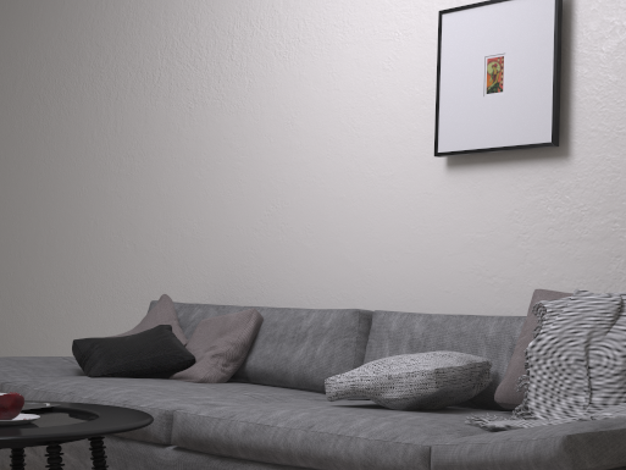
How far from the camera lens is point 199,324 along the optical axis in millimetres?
4652

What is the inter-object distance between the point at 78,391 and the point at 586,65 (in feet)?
6.97

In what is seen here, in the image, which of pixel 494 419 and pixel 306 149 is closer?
pixel 494 419

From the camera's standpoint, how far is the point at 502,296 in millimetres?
3949

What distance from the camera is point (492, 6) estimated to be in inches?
157

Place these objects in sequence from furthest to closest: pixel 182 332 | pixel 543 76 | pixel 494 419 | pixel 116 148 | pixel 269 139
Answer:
pixel 116 148, pixel 269 139, pixel 182 332, pixel 543 76, pixel 494 419

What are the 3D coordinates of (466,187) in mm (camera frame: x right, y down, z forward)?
(589, -183, 4114)

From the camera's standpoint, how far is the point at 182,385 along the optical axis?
4069mm

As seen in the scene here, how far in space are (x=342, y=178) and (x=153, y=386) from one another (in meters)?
1.25

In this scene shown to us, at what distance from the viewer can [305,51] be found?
192 inches

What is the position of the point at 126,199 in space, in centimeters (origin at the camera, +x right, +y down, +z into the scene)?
(-98, -19, 591)

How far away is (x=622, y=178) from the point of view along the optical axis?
11.8 ft

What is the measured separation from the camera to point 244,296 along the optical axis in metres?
5.10

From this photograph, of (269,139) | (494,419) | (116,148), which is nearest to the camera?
(494,419)

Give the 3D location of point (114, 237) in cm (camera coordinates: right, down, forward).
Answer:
(-105, 1, 597)

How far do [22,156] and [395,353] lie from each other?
3.70 m

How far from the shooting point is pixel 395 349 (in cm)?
384

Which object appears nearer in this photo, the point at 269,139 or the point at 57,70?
the point at 269,139

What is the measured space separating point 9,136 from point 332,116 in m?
2.95

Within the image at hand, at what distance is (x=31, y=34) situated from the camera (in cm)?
683

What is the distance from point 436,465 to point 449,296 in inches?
63.0

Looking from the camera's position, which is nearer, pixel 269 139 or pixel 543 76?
pixel 543 76

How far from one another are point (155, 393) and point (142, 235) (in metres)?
2.09
